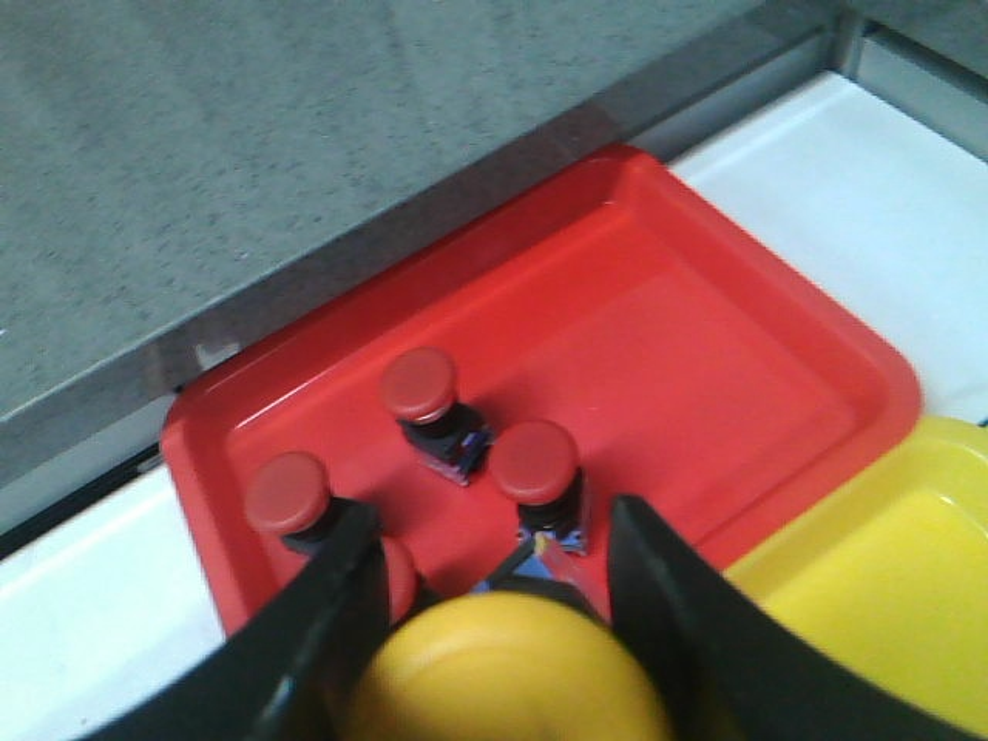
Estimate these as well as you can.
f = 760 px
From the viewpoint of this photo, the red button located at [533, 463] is 31cm away.
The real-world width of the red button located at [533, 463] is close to 4cm.
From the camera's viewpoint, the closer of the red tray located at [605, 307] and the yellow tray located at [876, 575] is the yellow tray.
